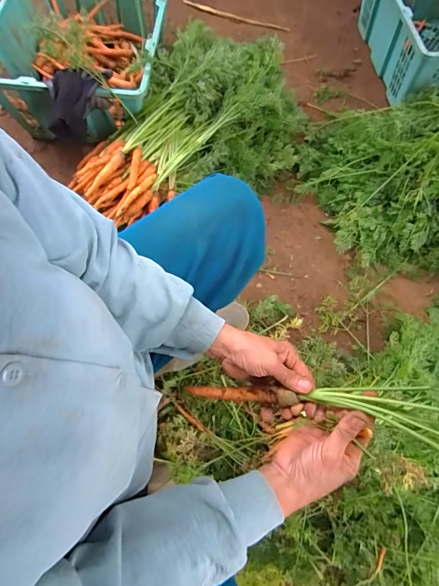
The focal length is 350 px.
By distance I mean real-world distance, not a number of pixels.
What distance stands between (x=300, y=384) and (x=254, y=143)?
69.6cm

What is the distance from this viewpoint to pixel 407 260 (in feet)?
2.68

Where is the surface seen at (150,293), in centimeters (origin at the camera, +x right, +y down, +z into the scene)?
(-7.6, -0.1, 39.3)

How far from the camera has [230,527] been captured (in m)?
0.33

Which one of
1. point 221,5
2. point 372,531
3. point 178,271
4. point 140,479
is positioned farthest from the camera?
point 221,5

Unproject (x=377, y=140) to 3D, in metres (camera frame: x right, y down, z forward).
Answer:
(0.377, -0.363, 0.819)

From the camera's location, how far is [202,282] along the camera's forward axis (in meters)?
0.47

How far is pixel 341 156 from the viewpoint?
879mm

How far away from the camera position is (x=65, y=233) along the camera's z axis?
0.32m

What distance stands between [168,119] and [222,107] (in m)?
0.13

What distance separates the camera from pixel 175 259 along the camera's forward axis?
459mm

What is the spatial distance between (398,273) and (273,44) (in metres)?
0.63

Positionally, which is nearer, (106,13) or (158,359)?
(158,359)

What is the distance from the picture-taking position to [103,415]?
27.5cm

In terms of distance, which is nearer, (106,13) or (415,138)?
(415,138)

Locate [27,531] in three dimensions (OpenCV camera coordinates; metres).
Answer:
(-0.106, 0.132, 0.202)

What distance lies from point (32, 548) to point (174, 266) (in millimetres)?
315

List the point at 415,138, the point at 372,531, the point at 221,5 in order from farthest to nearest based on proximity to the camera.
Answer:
the point at 221,5 → the point at 415,138 → the point at 372,531

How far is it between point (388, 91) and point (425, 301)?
62.8 cm

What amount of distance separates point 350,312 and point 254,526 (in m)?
0.56

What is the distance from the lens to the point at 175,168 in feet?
2.60

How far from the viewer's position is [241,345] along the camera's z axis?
1.292 ft

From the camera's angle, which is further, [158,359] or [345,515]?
[345,515]
